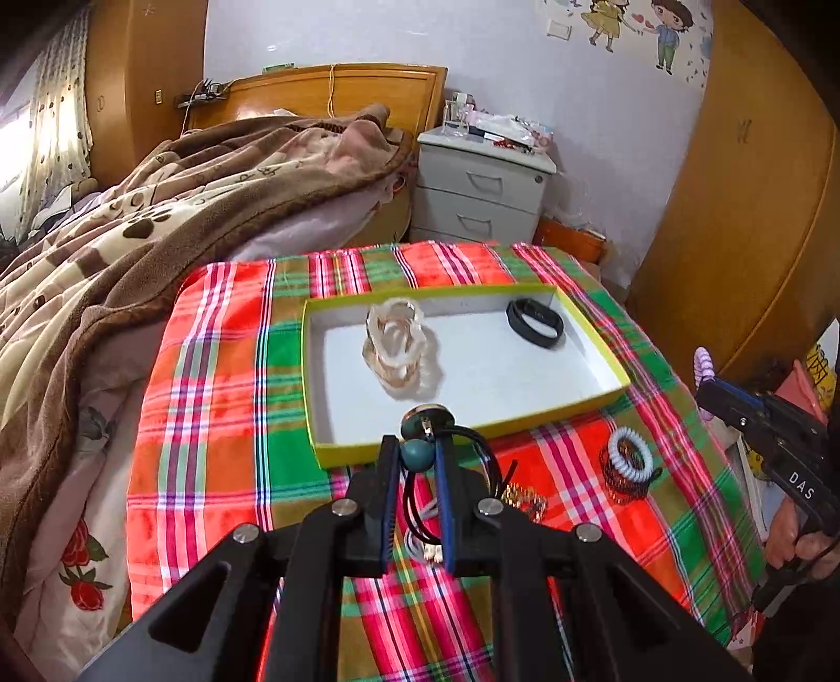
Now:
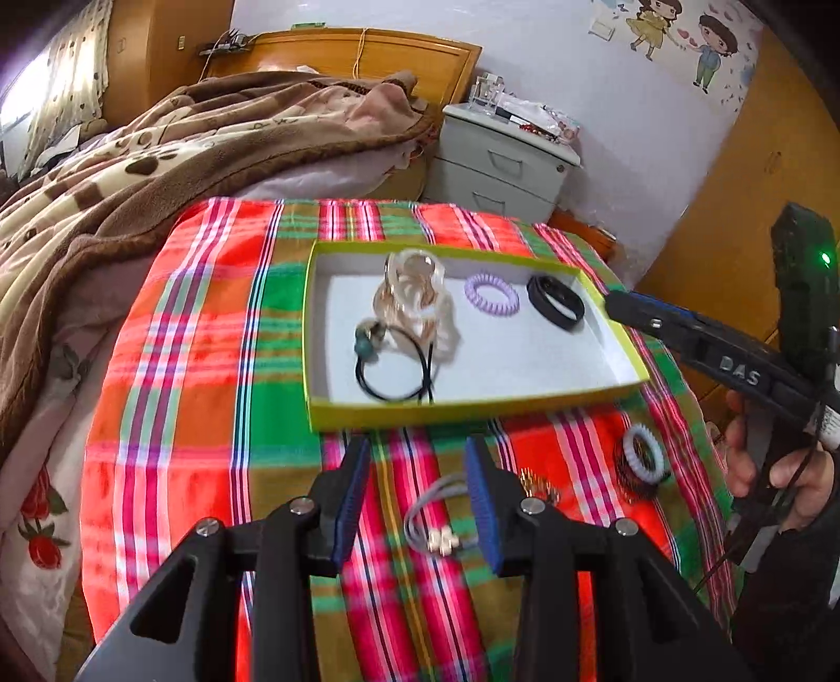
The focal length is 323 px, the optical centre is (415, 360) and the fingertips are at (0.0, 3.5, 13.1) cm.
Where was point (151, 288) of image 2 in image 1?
[167, 355]
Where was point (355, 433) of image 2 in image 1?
[357, 467]
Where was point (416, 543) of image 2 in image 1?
[416, 555]
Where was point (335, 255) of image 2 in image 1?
[326, 311]
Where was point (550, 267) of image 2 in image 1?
[529, 288]
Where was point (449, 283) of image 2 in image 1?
[432, 321]
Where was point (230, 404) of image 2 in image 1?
[250, 452]
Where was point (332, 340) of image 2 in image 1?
[330, 387]
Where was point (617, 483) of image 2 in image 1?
[605, 486]
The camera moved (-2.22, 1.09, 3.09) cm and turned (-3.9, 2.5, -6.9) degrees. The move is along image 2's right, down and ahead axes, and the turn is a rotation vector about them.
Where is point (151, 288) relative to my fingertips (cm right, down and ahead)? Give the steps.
Match in image 1: (167, 355)
Lens distortion: too large to triangulate
Estimated depth: about 20.9 cm
Right of the camera: about -23.3 cm
Down from the camera: about -6.4 cm
From the fingertips = (right, down, depth) - fingertips = (-23.3, -6.4, 20.9) - (0.0, 3.5, 13.1) = (-23.3, -9.9, 7.8) cm
Between the fingers? no
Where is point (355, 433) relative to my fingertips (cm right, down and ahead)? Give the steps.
Match in image 1: (357, 467)
Lens distortion: too large to triangulate
Estimated depth: about 18.6 cm
Right of the camera: about -3.6 cm
Down from the camera: about 4.3 cm
From the fingertips = (right, down, depth) - fingertips = (-3.6, 4.3, 18.6) - (0.0, 3.5, 13.1) = (-3.6, 0.8, 5.5) cm
Between the fingers? no
